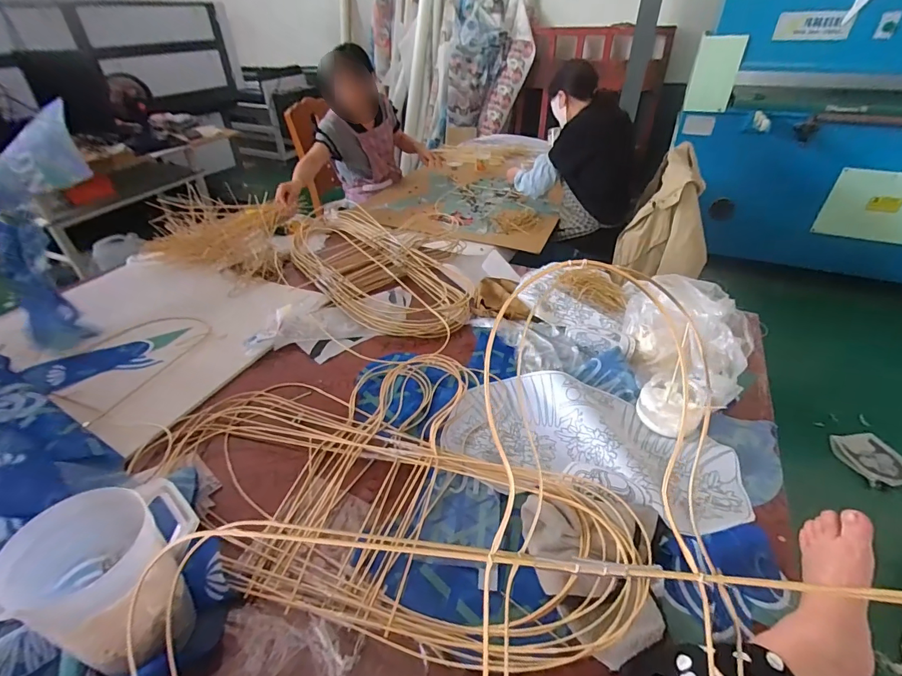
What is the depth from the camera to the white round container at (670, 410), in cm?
83.1
